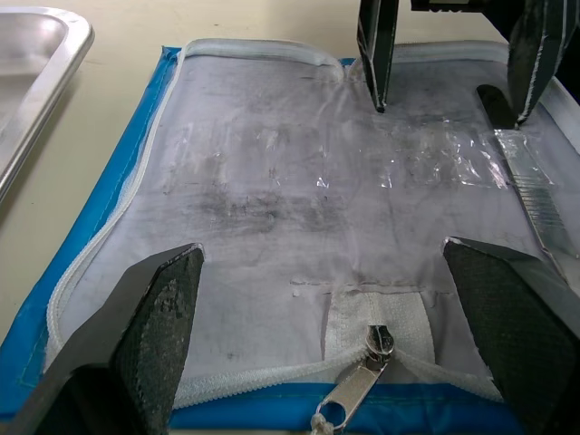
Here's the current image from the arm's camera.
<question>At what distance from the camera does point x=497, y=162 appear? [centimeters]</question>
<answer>Looks like 12.8 centimeters.</answer>
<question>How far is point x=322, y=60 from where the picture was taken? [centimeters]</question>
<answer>Roughly 17.6 centimeters.</answer>
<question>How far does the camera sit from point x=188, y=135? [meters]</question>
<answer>I'd say 0.140 meters.</answer>
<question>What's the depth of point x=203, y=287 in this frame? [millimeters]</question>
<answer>Roughly 99 millimeters.</answer>
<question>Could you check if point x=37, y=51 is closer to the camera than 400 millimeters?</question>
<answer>yes</answer>
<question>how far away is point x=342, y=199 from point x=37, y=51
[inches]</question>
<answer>roughly 7.7 inches</answer>
